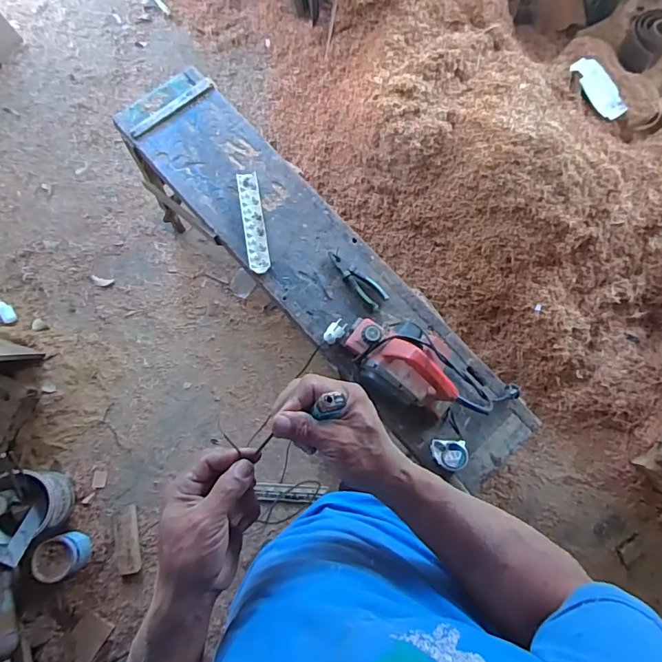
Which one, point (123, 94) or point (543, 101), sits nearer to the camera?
point (543, 101)

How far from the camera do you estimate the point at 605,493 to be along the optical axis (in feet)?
4.652

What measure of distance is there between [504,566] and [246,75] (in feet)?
6.193

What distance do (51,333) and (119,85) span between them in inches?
38.68

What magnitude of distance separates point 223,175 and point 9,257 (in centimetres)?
102.9

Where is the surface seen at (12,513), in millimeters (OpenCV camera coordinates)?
(-918, 527, 1331)

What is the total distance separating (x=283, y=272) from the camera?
43.83 inches

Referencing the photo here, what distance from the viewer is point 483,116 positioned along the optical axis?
4.242ft

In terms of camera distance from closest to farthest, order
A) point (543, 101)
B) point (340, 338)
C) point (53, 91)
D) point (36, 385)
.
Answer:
1. point (340, 338)
2. point (543, 101)
3. point (36, 385)
4. point (53, 91)

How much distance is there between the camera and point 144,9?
6.124 ft

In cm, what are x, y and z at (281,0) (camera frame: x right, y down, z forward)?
(-19.1, -126.3, 176.3)

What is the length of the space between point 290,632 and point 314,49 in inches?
70.65

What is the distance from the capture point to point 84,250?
1.664 meters

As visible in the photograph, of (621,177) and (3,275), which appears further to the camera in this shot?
(3,275)

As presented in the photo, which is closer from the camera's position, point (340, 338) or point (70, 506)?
point (340, 338)

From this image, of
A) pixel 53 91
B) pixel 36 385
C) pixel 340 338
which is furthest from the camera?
pixel 53 91

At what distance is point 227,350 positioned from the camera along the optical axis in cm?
158.9

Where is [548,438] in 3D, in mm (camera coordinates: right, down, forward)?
(686, 339, 1454)

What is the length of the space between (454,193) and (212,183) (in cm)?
67.5

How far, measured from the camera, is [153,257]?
1.652 m

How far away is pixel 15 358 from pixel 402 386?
122.7 centimetres

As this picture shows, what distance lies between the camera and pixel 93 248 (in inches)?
65.29

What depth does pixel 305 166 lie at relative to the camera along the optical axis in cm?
160.0
